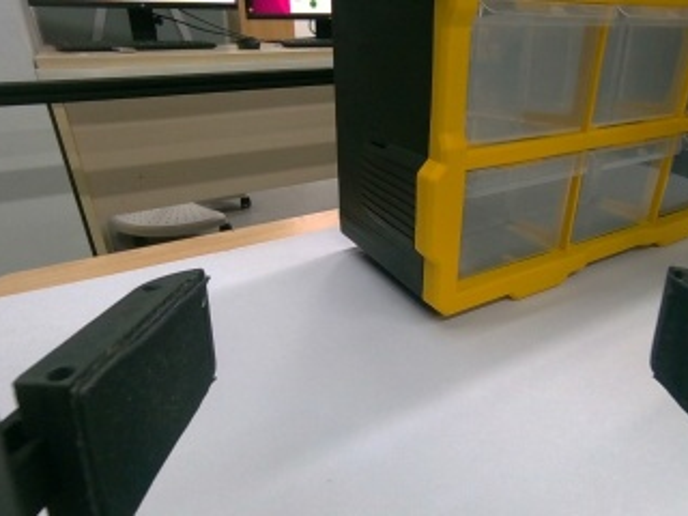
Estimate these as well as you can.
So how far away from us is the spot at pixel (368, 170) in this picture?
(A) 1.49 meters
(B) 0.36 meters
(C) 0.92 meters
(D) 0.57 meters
B
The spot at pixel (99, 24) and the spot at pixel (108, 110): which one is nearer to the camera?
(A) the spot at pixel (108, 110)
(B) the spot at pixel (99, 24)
A
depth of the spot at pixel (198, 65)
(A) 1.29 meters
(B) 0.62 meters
A
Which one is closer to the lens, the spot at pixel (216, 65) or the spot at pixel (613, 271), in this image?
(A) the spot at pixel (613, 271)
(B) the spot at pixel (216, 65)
A
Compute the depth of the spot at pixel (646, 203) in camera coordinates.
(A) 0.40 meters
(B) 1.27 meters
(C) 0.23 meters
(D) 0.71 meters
A
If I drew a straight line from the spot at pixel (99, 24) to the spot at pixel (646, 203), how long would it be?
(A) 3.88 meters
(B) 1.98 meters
B
